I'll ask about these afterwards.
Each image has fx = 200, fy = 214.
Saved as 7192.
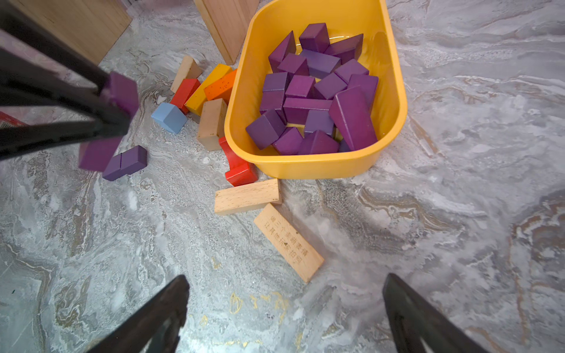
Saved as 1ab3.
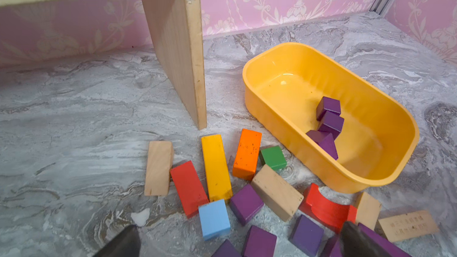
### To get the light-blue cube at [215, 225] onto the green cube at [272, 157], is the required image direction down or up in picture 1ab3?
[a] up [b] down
[a] up

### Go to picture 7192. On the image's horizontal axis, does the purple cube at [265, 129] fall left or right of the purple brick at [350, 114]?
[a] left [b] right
[a] left

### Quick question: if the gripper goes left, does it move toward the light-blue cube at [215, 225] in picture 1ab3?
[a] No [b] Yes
[b] Yes

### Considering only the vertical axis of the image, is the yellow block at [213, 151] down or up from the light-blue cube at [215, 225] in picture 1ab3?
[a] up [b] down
[a] up

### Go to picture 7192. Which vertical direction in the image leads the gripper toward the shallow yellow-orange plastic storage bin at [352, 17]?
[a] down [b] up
[b] up

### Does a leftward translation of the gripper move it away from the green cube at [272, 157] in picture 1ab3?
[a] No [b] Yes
[b] Yes

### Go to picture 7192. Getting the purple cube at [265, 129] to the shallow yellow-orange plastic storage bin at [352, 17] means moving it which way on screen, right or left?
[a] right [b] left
[a] right

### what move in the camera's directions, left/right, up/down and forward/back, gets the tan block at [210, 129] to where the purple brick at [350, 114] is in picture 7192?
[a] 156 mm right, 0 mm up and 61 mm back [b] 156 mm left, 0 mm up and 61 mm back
[a] 156 mm right, 0 mm up and 61 mm back

